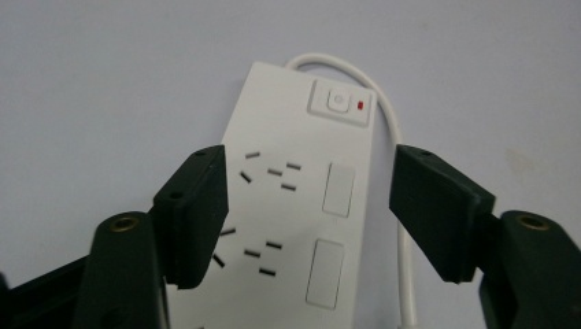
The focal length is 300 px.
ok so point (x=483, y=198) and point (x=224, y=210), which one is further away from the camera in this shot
point (x=224, y=210)

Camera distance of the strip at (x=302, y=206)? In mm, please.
about 153 mm

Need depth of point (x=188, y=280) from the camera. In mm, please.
about 76 mm

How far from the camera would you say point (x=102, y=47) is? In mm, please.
about 220 mm

